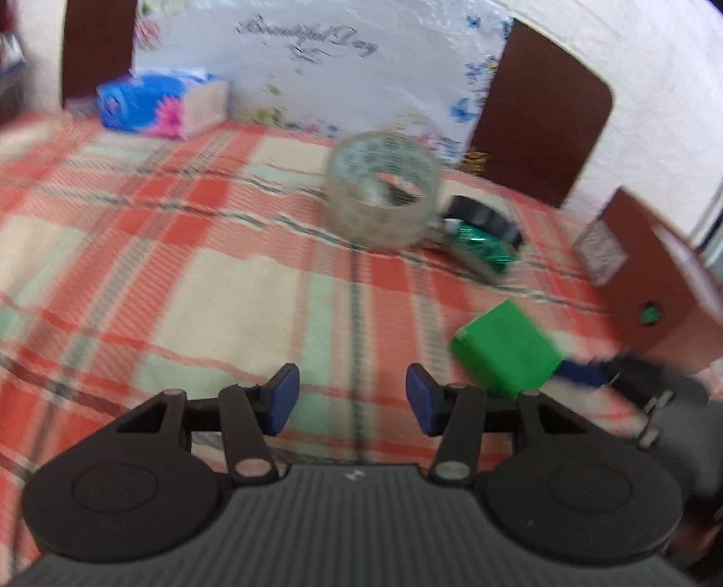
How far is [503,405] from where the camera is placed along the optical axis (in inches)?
3.57

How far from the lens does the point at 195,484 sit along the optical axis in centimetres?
5.1

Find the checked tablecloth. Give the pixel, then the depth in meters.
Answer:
(204,294), 0.182 meters

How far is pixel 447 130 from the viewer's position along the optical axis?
40.2cm

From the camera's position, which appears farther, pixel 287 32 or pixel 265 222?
pixel 287 32

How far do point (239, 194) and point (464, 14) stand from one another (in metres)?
0.348

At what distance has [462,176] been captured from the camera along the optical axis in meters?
0.404

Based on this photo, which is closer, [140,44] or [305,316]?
[305,316]

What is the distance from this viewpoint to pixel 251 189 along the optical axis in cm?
26.1

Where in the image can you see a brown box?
[655,280]

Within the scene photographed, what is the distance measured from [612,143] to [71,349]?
71.0 cm

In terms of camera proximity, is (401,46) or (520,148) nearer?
(401,46)

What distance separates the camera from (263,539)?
0.041m

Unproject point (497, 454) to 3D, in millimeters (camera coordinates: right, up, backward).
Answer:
(79, -89, -155)

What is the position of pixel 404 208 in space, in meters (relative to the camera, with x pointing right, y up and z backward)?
(0.035, 0.056, -0.220)

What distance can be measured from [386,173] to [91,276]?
9.42 inches

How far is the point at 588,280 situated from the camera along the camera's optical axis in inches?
13.03

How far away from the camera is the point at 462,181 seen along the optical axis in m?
0.392
